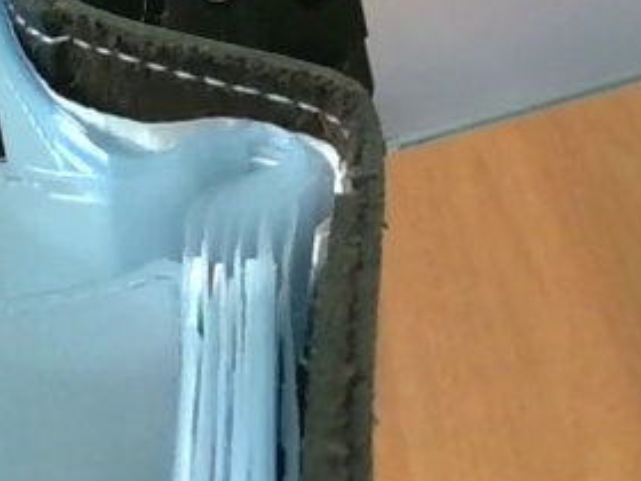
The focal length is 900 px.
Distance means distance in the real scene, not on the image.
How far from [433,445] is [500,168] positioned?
23.1cm

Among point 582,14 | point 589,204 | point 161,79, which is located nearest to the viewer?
point 161,79

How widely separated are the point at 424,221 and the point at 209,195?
0.56m

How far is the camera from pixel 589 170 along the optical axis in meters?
0.62

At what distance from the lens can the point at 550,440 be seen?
482 millimetres

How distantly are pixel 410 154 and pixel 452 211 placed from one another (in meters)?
0.08

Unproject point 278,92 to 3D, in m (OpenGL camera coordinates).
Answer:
(-0.004, 0.012, -0.074)

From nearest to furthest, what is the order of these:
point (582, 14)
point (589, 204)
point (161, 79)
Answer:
point (161, 79)
point (589, 204)
point (582, 14)

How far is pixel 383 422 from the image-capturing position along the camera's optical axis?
0.52 meters

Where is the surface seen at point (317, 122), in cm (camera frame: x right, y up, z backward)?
(0.0, 1.0, -7.4)

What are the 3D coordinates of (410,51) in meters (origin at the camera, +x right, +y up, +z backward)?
(0.071, 0.150, -0.732)

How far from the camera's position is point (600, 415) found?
48.5cm

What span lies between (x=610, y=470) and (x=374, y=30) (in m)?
0.40

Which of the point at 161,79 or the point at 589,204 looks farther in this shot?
the point at 589,204

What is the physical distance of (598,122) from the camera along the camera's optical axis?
65.3 centimetres

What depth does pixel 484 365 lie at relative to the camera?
53.0cm

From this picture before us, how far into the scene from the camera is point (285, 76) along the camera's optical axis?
0.243ft

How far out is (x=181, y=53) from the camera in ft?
0.25

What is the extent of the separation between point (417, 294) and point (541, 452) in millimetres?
141

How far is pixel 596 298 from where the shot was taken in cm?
54.1

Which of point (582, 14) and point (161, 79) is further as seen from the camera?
point (582, 14)

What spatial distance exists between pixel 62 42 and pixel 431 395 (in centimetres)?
46.3
